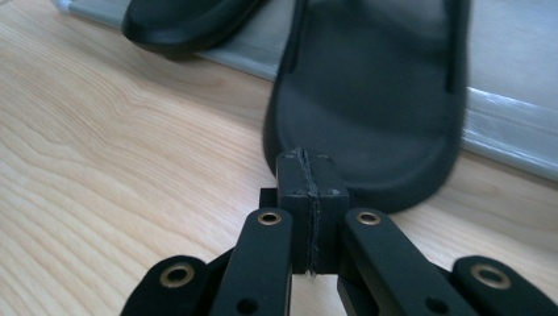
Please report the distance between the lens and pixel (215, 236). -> 0.145 meters.
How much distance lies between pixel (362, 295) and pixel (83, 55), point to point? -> 0.281 meters.
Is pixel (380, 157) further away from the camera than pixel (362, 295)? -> Yes.
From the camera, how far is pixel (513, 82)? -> 0.170 meters.
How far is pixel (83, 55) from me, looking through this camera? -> 0.242 meters.
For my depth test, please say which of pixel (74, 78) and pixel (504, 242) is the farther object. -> Pixel (74, 78).
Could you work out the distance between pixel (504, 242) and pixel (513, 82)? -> 0.102 meters.
